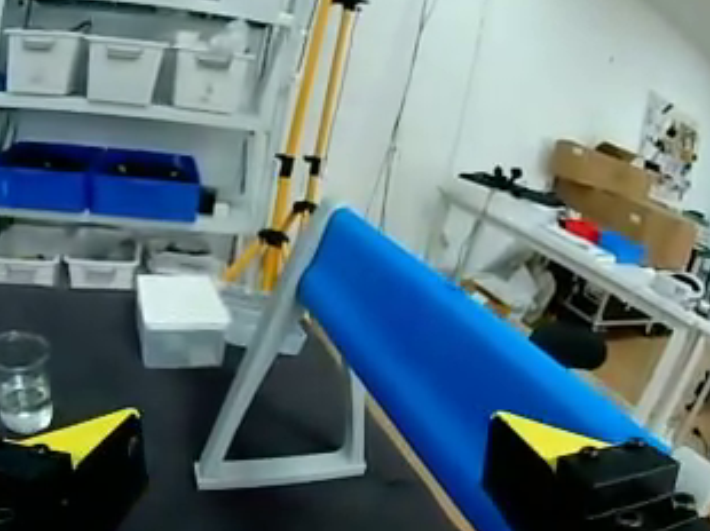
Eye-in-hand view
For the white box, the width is 115 mm.
